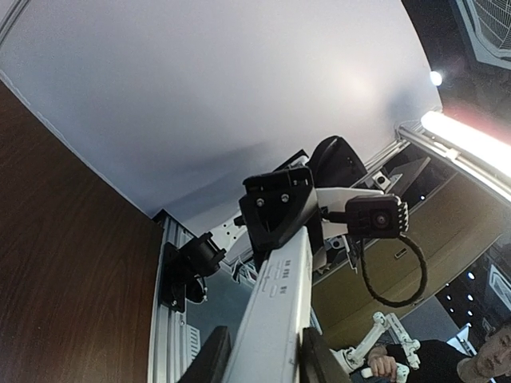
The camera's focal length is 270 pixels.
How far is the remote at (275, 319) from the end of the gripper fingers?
0.4 inches
